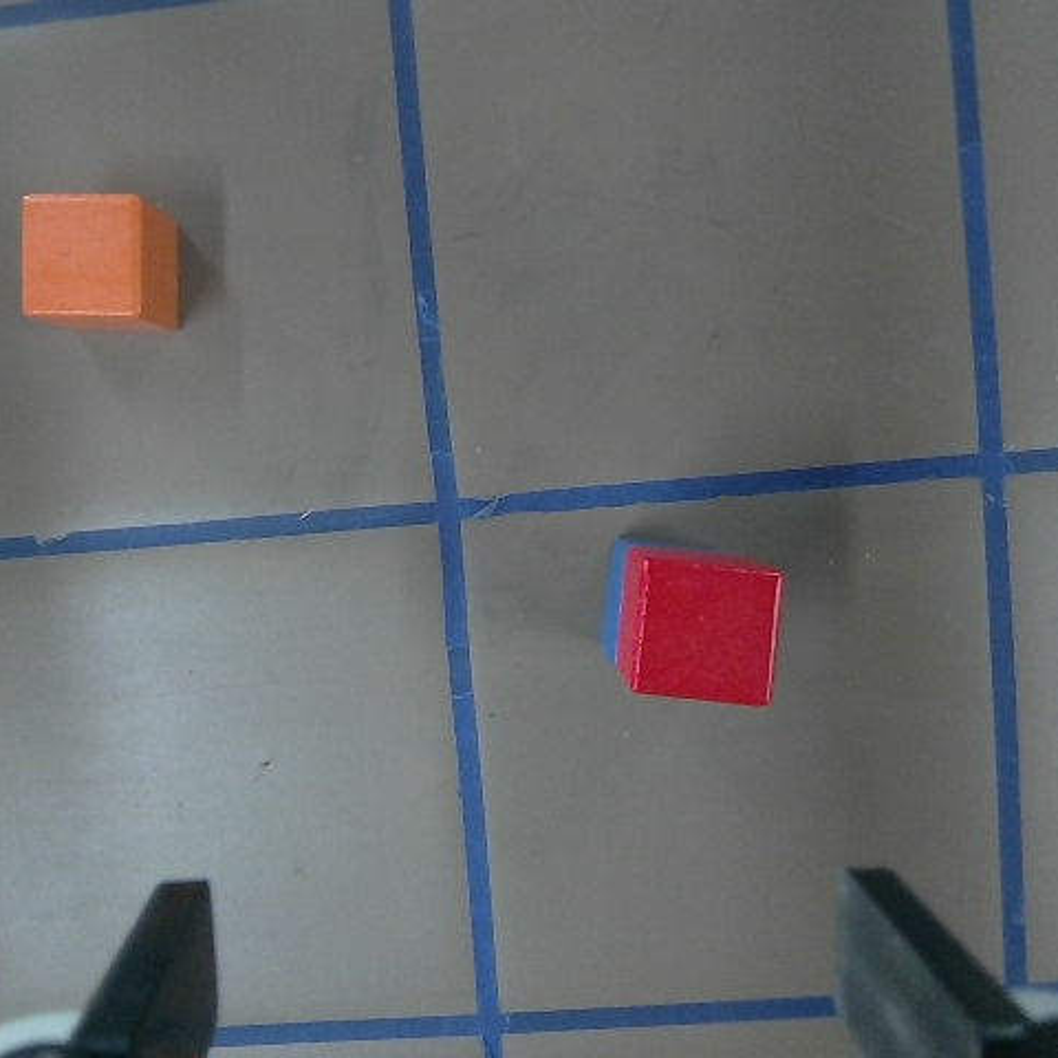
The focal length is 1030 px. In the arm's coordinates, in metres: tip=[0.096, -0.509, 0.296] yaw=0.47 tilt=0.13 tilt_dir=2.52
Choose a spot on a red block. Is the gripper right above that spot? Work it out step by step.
Red block: at (699, 616)
Going straight down, the gripper lands at: (514, 658)
Gap right in the image ≈ 0.065 m
Gap up in the image ≈ 0.025 m
Image right, in the arm's axes = (cos(yaw), sin(yaw)) = (cos(0.47), sin(0.47)) = (0.892, 0.453)
Image up, in the arm's axes = (-sin(yaw), cos(yaw)) = (-0.453, 0.892)
Move = gap right × image right + gap up × image up = 0.065 × (0.892, 0.453) + 0.025 × (-0.453, 0.892) = (0.047, 0.052) m
Target = tip + move = (0.096, -0.509) + (0.047, 0.052) = (0.143, -0.457) m
Distance to move = √(0.047² + 0.052²) = 0.070 m
Lined up (within 0.02 m)? 0.070 ≥ 0.02, so no
